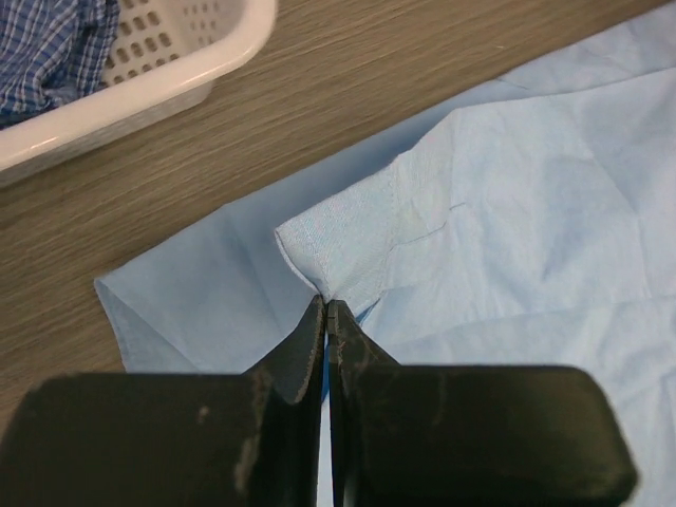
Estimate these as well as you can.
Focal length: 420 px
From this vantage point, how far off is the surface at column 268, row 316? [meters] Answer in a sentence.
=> The photo places the surface at column 268, row 316 at a depth of 0.268 m.
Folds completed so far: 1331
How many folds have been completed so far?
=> 1331 folds
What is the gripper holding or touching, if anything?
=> Light blue fabric
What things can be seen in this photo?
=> There is a light blue garment on a brown wood-look surface, a whitish plastic basket with blue plaid cloth in it, and a dark gripper.
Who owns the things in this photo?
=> The photo doesn't show who owns them, so I can't tell.
